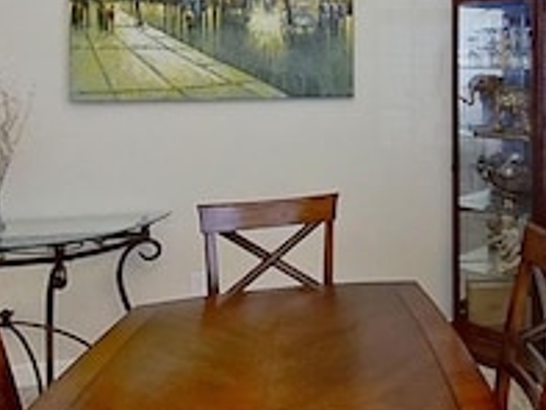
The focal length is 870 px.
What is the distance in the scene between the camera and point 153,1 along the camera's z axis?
3.82m

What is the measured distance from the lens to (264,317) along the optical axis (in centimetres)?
212

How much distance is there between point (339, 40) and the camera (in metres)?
3.88

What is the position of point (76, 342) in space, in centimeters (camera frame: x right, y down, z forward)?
(-77, 57, 399)

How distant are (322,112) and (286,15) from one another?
45 cm

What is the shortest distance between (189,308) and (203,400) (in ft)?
2.03

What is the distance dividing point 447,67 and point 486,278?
3.23 feet

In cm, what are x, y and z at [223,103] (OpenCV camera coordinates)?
(-19, -44, 391)

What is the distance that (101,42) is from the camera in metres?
3.84

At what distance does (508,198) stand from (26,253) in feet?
6.20

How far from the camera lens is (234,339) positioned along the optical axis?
1.97m

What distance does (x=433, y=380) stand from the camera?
5.30ft

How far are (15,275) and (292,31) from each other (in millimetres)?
1518

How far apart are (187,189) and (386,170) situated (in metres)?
0.87

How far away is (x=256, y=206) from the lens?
255 centimetres

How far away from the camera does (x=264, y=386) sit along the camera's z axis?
1668 millimetres

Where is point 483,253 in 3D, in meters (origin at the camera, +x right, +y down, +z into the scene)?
(0.95, 0.22, 3.83)

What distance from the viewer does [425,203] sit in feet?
13.1
